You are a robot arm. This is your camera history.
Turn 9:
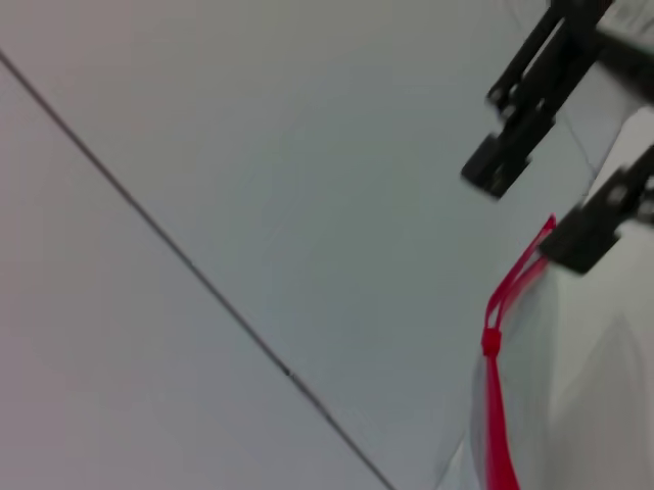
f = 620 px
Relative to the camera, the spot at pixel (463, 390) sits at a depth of 48.4 centimetres.
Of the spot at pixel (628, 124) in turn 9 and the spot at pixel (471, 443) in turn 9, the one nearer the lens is the spot at pixel (471, 443) in turn 9.
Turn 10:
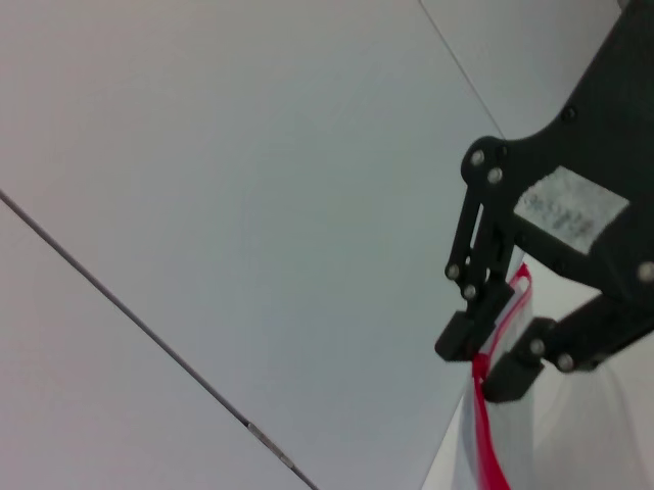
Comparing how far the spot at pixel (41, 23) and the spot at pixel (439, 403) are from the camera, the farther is the spot at pixel (439, 403).
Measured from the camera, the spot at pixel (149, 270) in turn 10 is 35.9 centimetres away.
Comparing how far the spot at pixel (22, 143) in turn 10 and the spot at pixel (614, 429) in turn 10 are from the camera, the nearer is the spot at pixel (22, 143) in turn 10.
